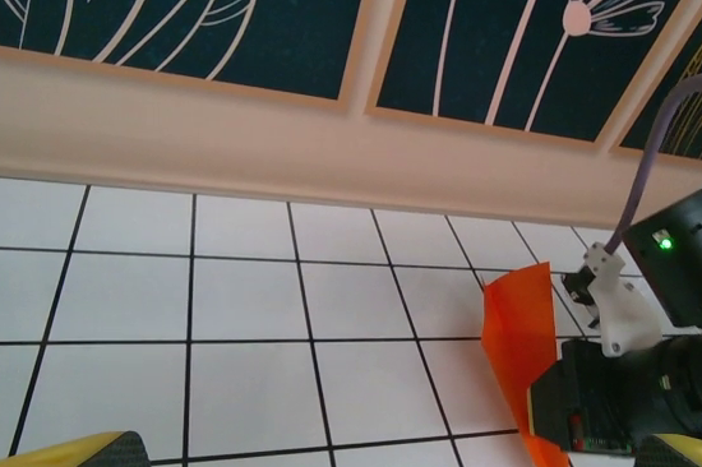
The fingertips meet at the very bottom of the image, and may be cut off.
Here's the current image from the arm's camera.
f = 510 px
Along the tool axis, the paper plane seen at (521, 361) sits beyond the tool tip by 27.3 cm.
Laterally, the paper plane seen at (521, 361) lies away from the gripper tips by 11.0 cm right.
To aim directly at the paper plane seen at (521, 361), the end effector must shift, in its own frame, down.
